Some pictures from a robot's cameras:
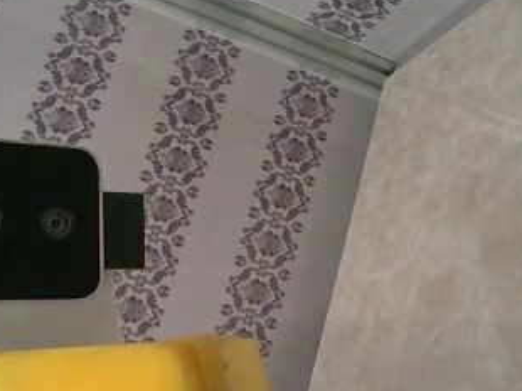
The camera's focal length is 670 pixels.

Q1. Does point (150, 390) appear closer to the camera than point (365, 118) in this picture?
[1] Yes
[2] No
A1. [1]

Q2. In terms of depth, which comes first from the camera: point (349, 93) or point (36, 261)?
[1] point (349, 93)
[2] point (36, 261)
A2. [2]

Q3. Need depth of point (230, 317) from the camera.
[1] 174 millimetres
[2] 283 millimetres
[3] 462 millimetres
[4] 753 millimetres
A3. [4]

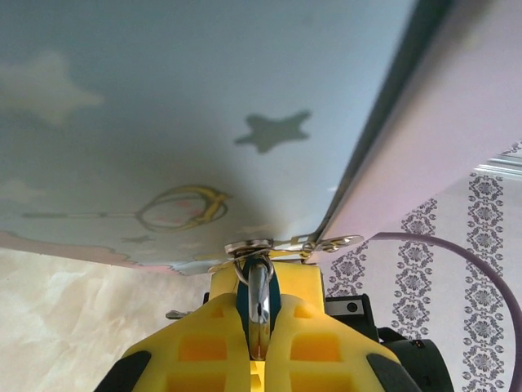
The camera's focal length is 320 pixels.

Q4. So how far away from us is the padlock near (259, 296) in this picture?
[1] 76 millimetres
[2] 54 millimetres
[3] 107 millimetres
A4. [1]

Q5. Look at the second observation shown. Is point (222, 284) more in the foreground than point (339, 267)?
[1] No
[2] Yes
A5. [2]

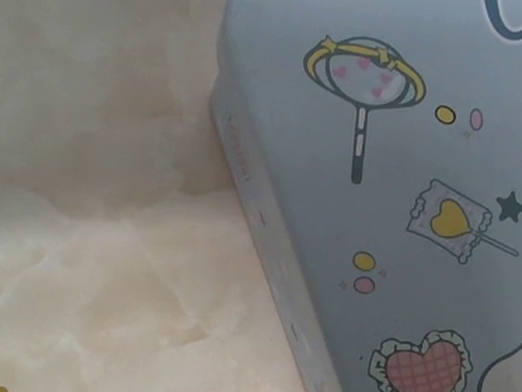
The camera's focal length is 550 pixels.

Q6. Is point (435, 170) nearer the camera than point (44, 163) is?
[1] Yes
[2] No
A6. [1]

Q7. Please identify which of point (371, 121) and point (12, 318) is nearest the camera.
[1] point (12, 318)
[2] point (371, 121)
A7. [2]

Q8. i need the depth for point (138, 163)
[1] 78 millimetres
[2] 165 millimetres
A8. [2]

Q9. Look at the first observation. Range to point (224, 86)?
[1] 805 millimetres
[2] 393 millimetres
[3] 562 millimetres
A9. [1]

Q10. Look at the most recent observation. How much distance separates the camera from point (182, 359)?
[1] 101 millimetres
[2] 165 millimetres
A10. [2]

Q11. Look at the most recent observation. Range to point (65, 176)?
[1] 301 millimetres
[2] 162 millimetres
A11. [2]

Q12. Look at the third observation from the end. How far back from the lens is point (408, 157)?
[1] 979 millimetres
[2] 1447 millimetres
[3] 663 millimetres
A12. [3]

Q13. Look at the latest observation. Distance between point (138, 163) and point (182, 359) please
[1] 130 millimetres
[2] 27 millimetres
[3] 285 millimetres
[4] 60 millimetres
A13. [4]

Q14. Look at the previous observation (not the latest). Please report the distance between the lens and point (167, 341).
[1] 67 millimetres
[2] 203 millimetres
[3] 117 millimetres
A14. [1]

